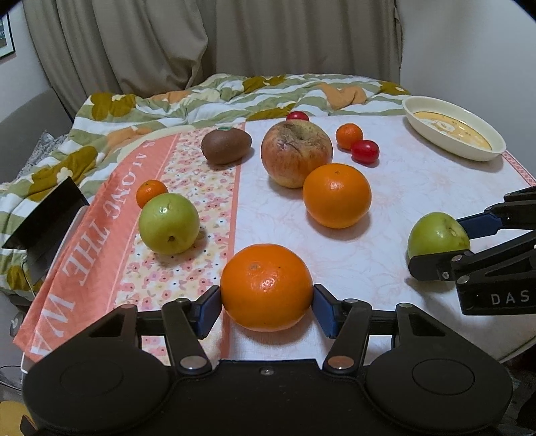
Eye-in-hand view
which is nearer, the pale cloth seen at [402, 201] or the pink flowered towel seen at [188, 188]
the pale cloth
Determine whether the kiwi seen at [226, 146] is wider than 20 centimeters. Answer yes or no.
no
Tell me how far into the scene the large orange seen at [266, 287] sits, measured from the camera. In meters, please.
0.130 meters
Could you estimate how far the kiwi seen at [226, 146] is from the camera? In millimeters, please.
279 millimeters
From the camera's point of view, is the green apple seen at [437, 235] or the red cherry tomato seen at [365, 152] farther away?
the red cherry tomato
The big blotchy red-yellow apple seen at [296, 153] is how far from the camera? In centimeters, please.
21.3 centimeters
